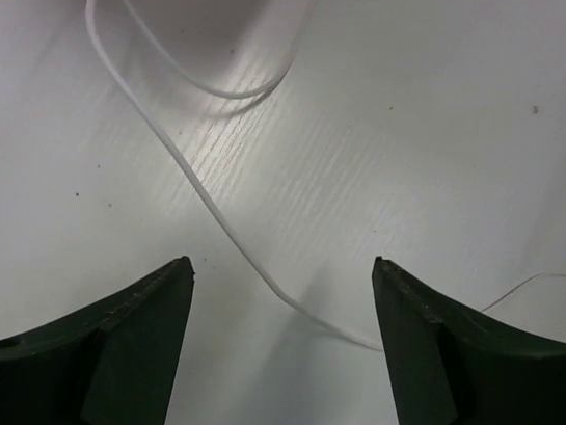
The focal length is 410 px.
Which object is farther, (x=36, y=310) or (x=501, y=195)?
(x=501, y=195)

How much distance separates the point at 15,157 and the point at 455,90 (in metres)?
0.228

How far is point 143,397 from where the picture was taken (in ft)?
0.347

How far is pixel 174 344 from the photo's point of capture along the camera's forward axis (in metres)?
0.132

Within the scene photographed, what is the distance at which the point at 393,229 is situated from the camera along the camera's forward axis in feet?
0.725

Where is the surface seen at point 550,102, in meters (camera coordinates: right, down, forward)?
(0.165, -0.068, 0.243)

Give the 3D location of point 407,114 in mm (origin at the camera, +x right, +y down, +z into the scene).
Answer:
(69, -54, 224)

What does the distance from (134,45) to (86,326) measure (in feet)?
0.503

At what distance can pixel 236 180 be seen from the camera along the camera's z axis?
205mm

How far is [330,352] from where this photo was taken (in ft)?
0.697

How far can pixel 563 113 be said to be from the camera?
245 millimetres

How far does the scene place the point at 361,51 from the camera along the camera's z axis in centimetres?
21.9

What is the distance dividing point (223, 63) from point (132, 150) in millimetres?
62

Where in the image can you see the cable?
(213, 213)

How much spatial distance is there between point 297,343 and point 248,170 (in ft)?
0.302

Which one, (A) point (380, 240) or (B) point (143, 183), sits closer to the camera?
(B) point (143, 183)

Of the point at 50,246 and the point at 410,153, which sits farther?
the point at 410,153

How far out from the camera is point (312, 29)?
214mm
